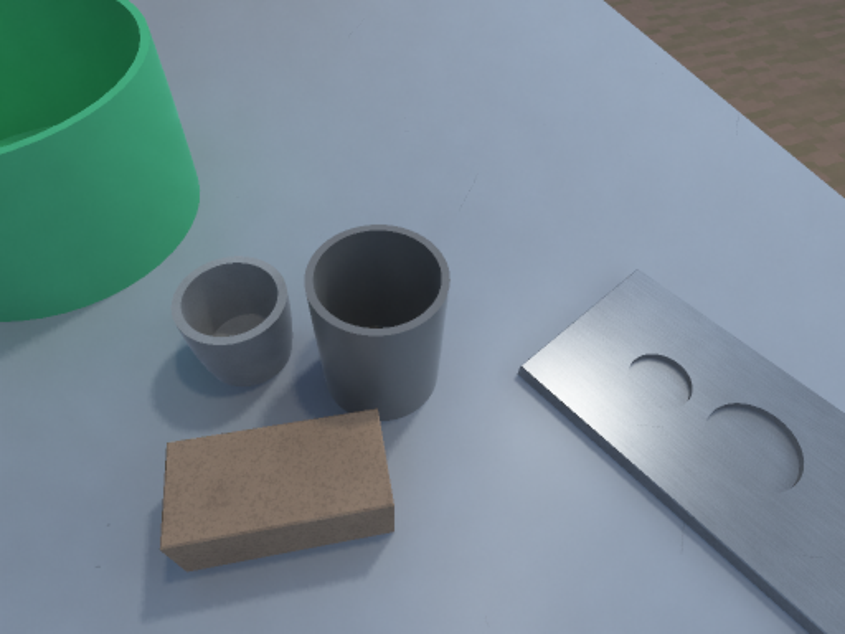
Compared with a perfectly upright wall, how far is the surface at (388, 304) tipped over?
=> Around 1°
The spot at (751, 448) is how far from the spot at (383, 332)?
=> Around 18.1 cm
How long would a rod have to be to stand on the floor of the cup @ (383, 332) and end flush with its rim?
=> Around 6.8 cm
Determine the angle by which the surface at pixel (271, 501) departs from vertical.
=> Around 90°
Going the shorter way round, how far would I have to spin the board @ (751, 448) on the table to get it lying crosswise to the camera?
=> Around 48°
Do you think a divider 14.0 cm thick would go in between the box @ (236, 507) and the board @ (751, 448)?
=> Nope
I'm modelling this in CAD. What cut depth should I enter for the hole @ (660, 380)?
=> Around 0.4 cm
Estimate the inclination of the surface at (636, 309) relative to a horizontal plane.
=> Around 0°
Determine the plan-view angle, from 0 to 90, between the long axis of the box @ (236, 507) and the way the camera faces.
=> Around 76°
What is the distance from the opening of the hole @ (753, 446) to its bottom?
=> Around 0.4 cm
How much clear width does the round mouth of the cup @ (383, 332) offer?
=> Around 5.1 cm
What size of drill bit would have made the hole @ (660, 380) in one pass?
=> Around 3.1 cm
